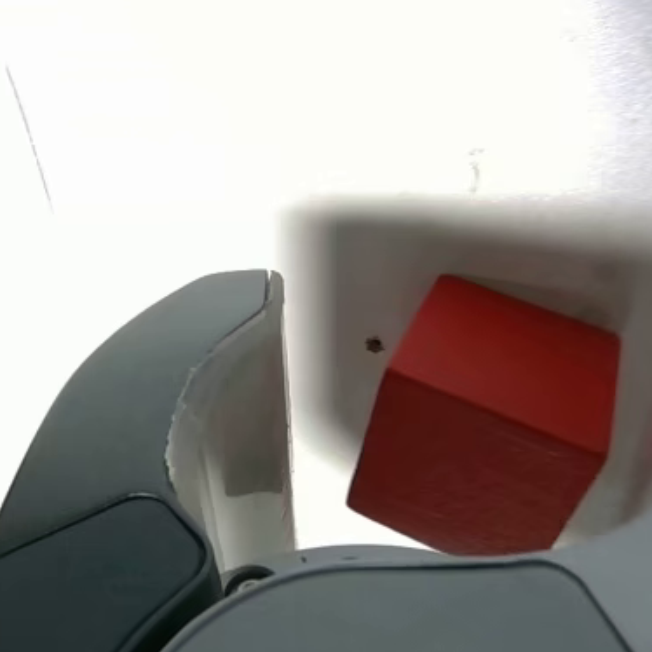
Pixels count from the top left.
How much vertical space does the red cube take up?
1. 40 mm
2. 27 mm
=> 1
